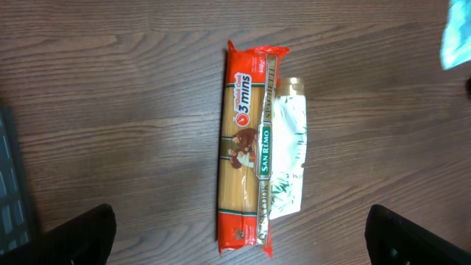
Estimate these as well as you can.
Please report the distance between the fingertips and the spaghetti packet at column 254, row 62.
I estimate 27.3cm.
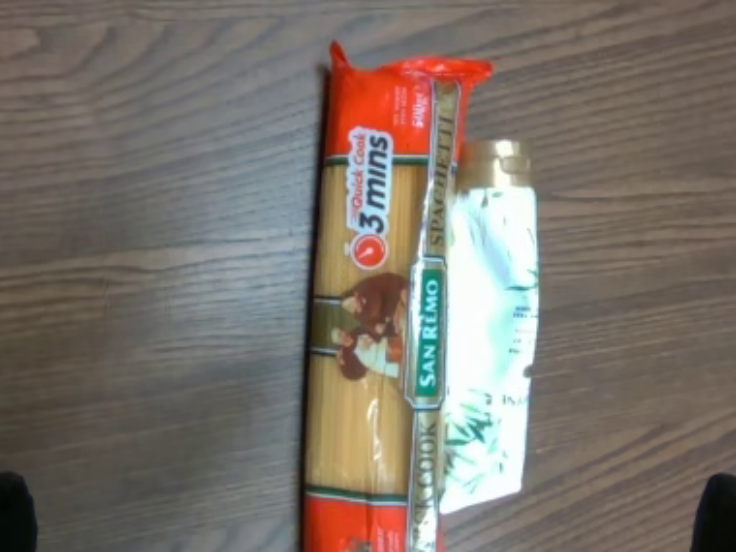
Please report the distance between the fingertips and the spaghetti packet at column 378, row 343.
I estimate 24.0cm.
